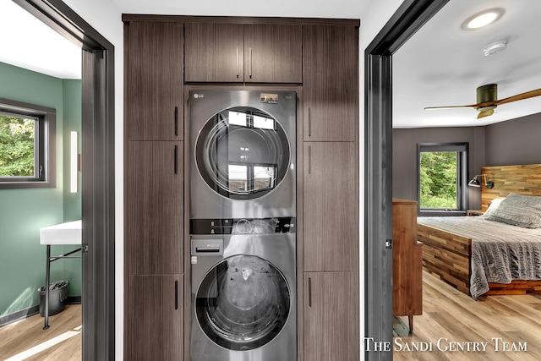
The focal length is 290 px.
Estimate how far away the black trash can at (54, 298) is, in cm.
260.0
